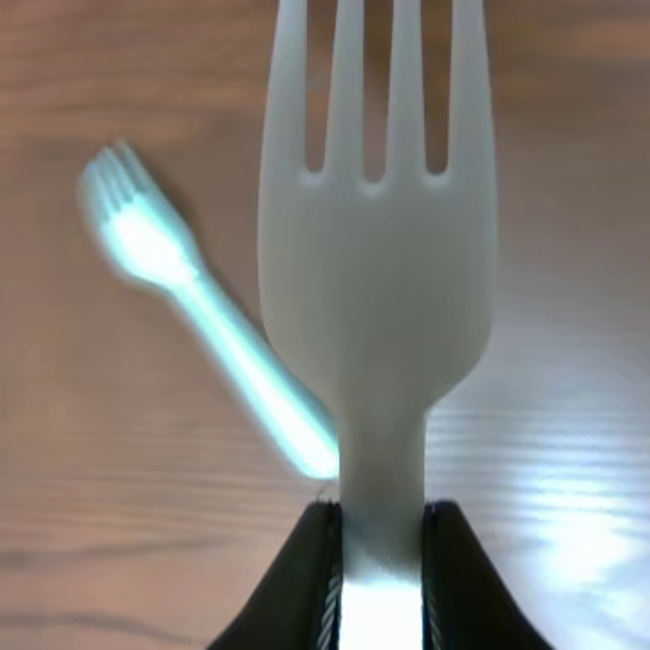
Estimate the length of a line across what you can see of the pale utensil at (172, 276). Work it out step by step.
Actual size ≈ 16.1 cm
Opposite edges: (88, 162), (322, 477)
Size in pixels = √((322 − 88)² + (477 − 162)²) = 392 px
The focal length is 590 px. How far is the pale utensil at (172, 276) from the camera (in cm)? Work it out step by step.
Depth = focal length × actual size / size in pixels = 590 × 16.1 / 392 = 24.2 cm
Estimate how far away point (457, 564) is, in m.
0.071
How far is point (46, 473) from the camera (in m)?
0.281
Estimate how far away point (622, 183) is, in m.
0.204
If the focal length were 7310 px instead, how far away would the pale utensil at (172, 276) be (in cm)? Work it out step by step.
Depth = focal length × actual size / size in pixels = 7310 × 16.1 / 392 = 300.2 cm
